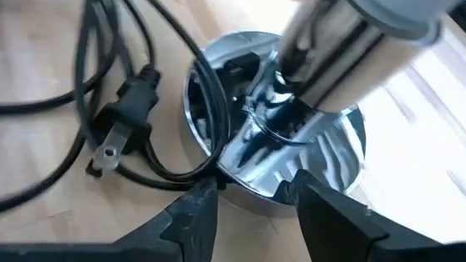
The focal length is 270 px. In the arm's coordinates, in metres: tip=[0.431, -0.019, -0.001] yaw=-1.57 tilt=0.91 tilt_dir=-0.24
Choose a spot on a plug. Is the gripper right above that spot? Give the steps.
Plug: at (121, 128)
Spot straight below the gripper: (257, 192)
Offset right in the picture ≈ -0.057 m
Offset up in the picture ≈ 0.021 m
Picture right, in the arm's axes = (cos(yaw), sin(yaw)) = (cos(-1.57), sin(-1.57)) = (0.001, -1.000)
Picture up, in the arm's axes = (-sin(yaw), cos(yaw)) = (1.000, 0.001)
Move = offset right · picture right + offset up · picture up = -0.057 · (0.001, -1.000) + 0.021 · (1.000, 0.001) = (0.021, 0.057) m
New position = tip + move = (0.431, -0.019) + (0.021, 0.057) = (0.452, 0.038) m
Length of the move = √(0.021² + 0.057²) = 0.061 m
Lined up (within 0.02 m)? 0.061 ≥ 0.02, so no
